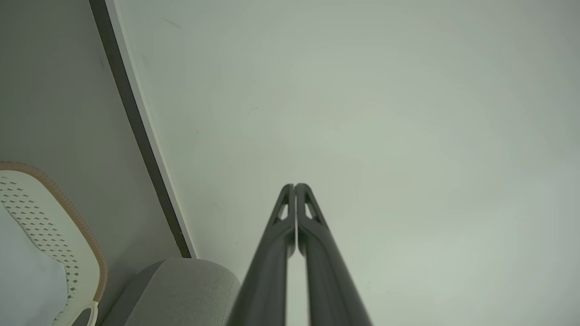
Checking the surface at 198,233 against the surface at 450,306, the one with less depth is the surface at 198,233.
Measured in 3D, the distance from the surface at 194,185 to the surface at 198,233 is 9.6 in.
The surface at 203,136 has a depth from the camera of 26.4 in.
